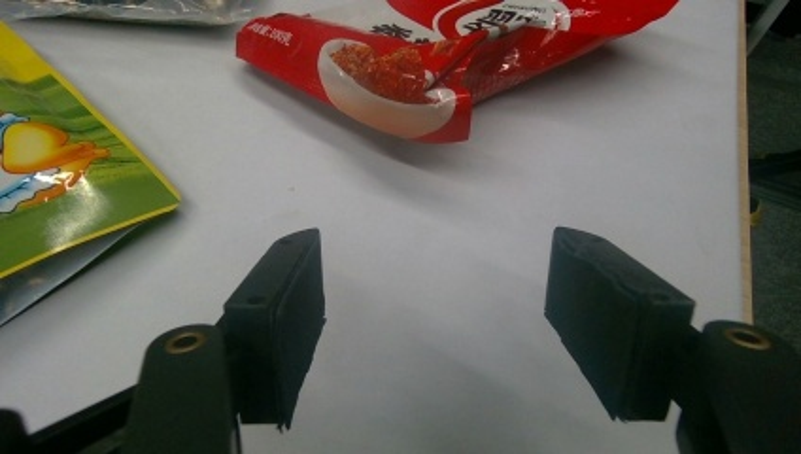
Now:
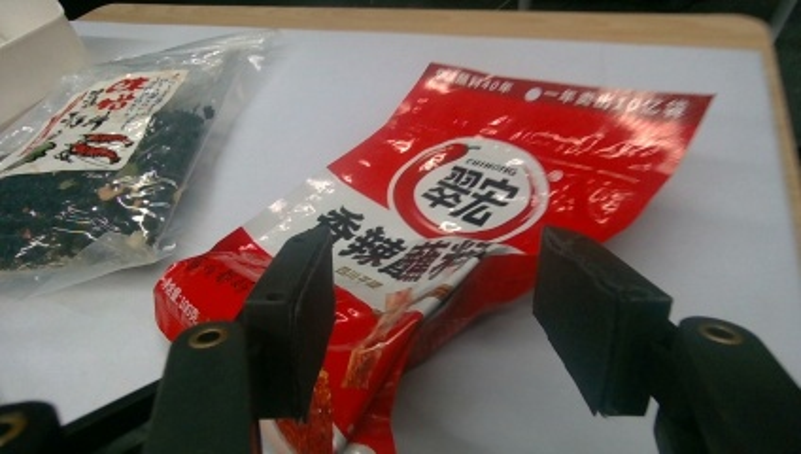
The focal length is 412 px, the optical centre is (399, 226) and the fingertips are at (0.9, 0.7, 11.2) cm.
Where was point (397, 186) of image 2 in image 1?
[441, 19]
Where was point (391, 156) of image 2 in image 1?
[436, 1]
